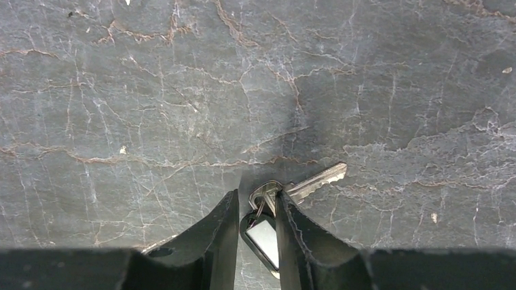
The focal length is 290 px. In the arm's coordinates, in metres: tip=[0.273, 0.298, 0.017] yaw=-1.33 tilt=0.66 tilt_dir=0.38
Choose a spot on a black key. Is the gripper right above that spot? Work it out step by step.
Black key: at (261, 239)
Where the gripper would land: (258, 192)
Gap right in the image ≈ 0.003 m
Gap up in the image ≈ -0.027 m
Image right, in the arm's axes = (cos(yaw), sin(yaw)) = (cos(-1.33), sin(-1.33)) = (0.238, -0.971)
Image up, in the arm's axes = (-sin(yaw), cos(yaw)) = (0.971, 0.238)
Move = gap right × image right + gap up × image up = 0.003 × (0.238, -0.971) + (-0.027) × (0.971, 0.238) = (-0.026, -0.009) m
Goal = tip + move = (0.273, 0.298) + (-0.026, -0.009) = (0.247, 0.289) m
Length of the move = √((-0.026)² + (-0.009)²) = 0.028 m
Lined up (within 0.02 m)? 0.028 ≥ 0.02, so no
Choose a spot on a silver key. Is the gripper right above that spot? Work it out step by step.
Silver key: at (316, 179)
Where the gripper would land: (258, 192)
Gap right in the image ≈ 0.031 m
Gap up in the image ≈ 0.009 m
Image right, in the arm's axes = (cos(yaw), sin(yaw)) = (cos(-1.33), sin(-1.33)) = (0.238, -0.971)
Image up, in the arm's axes = (-sin(yaw), cos(yaw)) = (0.971, 0.238)
Move = gap right × image right + gap up × image up = 0.031 × (0.238, -0.971) + 0.009 × (0.971, 0.238) = (0.016, -0.028) m
Goal = tip + move = (0.273, 0.298) + (0.016, -0.028) = (0.289, 0.270) m
Length of the move = √(0.016² + (-0.028)²) = 0.032 m
Lined up (within 0.02 m)? 0.032 ≥ 0.02, so no
